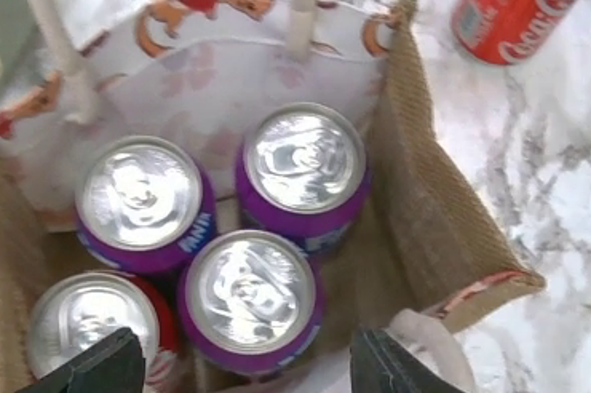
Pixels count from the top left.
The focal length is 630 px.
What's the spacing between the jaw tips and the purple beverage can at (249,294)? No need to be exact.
Roughly 5 inches
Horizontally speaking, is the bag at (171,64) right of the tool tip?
No
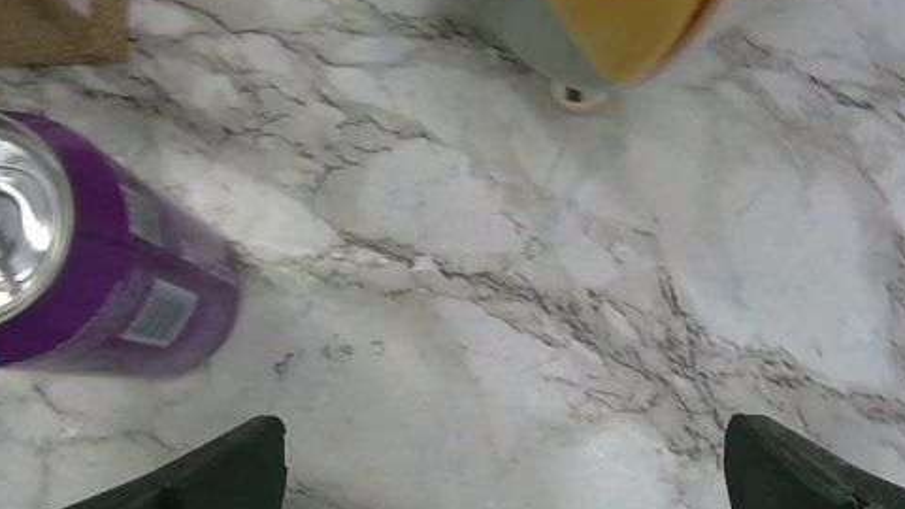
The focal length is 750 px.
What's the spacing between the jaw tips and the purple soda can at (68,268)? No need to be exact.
Roughly 4 inches
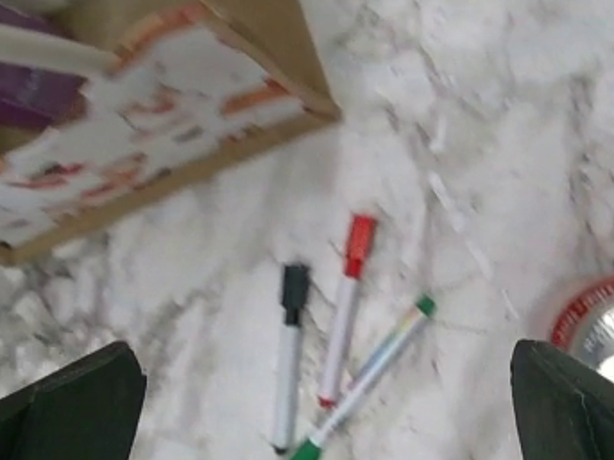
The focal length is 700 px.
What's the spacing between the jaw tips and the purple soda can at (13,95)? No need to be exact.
Roughly 11 inches
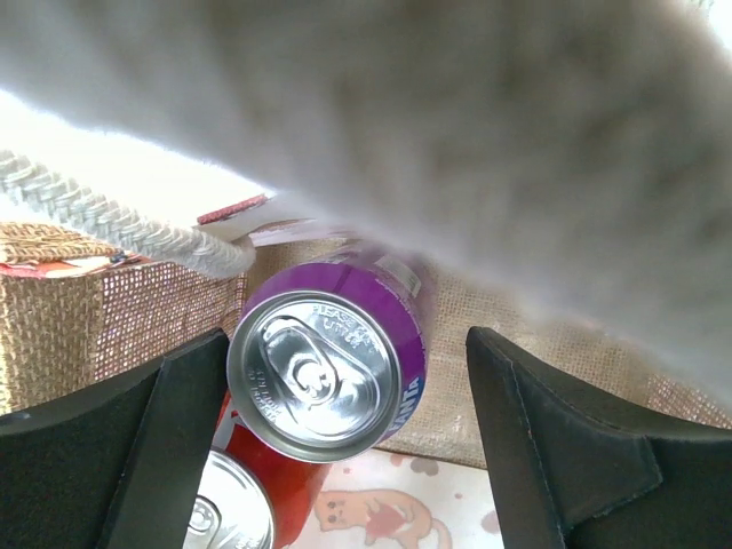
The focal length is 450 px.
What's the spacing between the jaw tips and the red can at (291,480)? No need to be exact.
Roughly 2 inches
